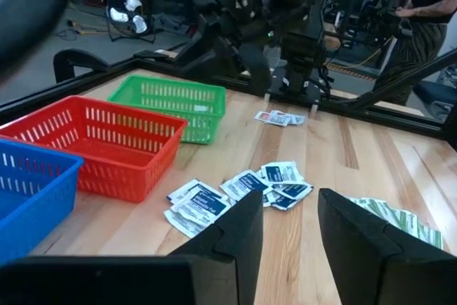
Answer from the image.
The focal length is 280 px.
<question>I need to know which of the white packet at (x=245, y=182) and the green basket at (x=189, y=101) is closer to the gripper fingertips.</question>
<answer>white packet</answer>
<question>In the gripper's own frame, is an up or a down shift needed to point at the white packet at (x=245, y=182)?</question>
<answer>down</answer>
